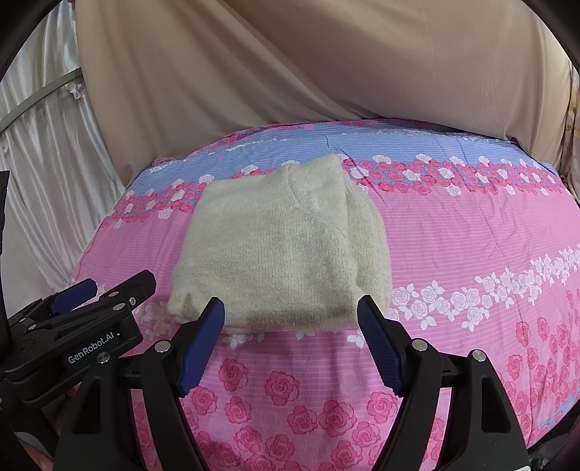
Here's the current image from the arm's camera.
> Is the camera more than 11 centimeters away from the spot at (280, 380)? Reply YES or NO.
YES
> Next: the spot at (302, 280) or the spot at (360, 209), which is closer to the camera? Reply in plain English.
Closer: the spot at (302, 280)
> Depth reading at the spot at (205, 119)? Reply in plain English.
I'd estimate 58.4 centimeters.
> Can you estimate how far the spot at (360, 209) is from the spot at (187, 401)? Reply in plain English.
roughly 31.8 centimeters
